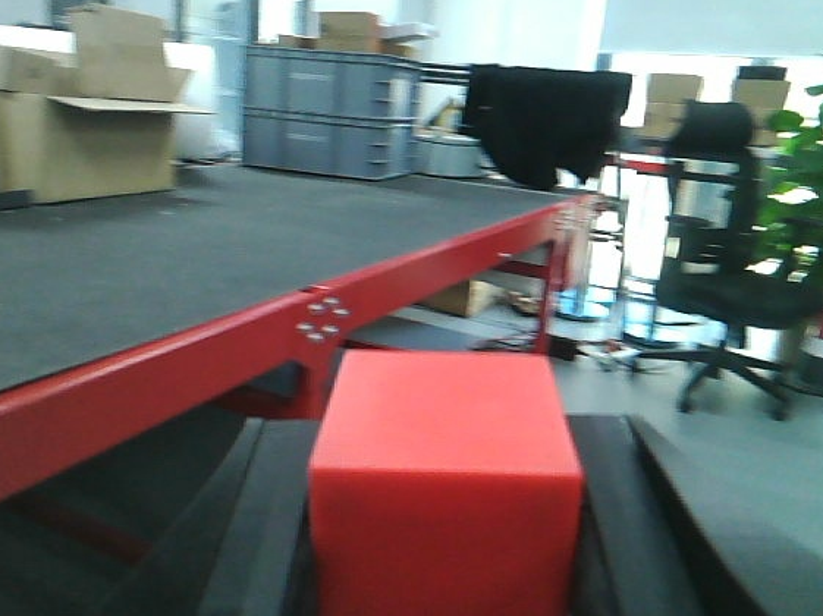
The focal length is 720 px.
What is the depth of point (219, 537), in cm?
8.5
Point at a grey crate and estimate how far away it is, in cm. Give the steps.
Position in the image: (351, 85)
Endpoints: (245, 76), (416, 90)
Span in the image = sqrt((416 - 245)^2 + (90 - 76)^2) = 172 px
Physical span: about 59.5 cm
Distance = focal length * physical span / span in the image = 720 * 59.5 / 172 = 249.1 cm
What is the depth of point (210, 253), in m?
1.376
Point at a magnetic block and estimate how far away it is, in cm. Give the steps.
Position in the image: (449, 481)
Endpoints: (310, 497), (580, 497)
Span in the image = 580 - 310 = 270 px
Physical span: about 3.3 cm
Distance = focal length * physical span / span in the image = 720 * 3.3 / 270 = 8.8 cm
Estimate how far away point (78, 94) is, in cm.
178.9
